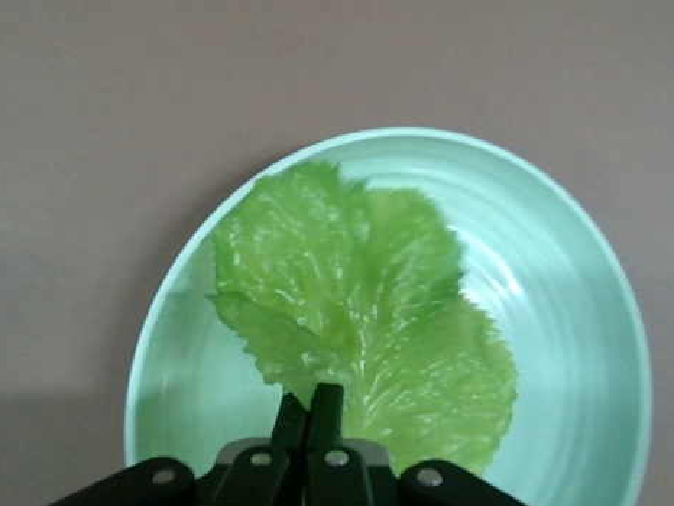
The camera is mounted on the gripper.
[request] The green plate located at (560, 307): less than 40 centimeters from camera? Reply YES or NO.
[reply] YES
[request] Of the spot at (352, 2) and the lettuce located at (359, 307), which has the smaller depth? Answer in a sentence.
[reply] The lettuce located at (359, 307) is closer to the camera.
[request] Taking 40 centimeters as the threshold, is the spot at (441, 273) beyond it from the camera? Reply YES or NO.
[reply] NO
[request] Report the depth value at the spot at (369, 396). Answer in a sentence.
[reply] The spot at (369, 396) sits about 16.8 centimeters away.
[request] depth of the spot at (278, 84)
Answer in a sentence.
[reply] The depth is 21.4 centimeters.
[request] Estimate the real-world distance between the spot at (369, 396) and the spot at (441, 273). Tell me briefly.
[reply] Straight line: 4.5 centimeters.
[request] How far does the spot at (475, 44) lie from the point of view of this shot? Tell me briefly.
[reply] Somewhere near 23.8 centimeters.
